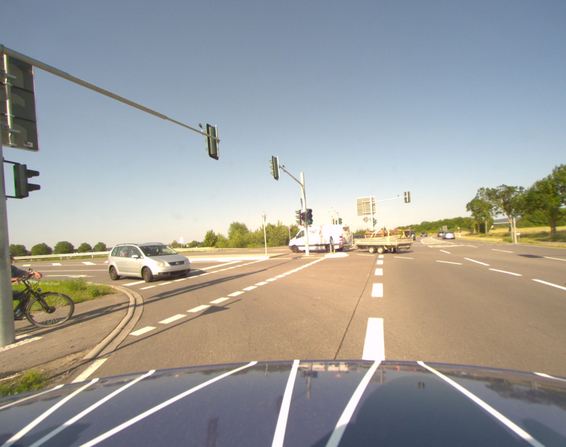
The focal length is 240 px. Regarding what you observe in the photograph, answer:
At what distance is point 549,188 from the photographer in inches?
1094

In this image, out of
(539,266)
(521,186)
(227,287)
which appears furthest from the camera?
(521,186)

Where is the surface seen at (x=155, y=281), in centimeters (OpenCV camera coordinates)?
(-553, 255, 1074)

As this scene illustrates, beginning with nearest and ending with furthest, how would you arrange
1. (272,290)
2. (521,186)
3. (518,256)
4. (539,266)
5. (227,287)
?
(272,290) → (227,287) → (539,266) → (518,256) → (521,186)

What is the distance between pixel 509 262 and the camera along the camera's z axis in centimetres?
1024

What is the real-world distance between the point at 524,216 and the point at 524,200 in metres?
11.1

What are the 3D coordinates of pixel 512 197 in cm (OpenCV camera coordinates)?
(4453, -510, 4428)

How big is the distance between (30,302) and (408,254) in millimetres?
17682

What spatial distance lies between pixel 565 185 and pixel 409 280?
35.3 metres

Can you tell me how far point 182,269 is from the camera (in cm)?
1044

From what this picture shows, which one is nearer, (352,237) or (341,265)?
(341,265)

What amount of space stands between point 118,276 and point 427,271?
13.1 metres

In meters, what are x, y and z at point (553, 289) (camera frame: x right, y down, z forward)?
(6.85, 1.65, 5.56)

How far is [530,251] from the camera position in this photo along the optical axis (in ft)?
47.4

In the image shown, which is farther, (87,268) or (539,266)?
(87,268)

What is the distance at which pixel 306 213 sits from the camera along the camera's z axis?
57.3ft

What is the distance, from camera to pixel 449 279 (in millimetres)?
7329

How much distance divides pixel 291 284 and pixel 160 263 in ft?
18.5

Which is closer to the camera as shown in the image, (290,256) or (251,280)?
(251,280)

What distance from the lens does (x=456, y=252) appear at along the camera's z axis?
51.0 ft

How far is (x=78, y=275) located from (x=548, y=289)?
22.0 metres

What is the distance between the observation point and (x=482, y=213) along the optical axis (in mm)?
63702

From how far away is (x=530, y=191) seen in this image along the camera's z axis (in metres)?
33.9
